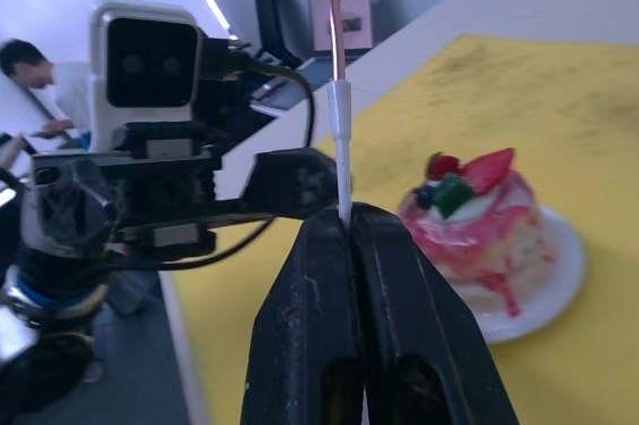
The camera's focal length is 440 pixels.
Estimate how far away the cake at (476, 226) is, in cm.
25.3
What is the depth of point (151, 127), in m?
0.20
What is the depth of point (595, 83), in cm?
40.5
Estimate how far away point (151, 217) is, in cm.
18.6
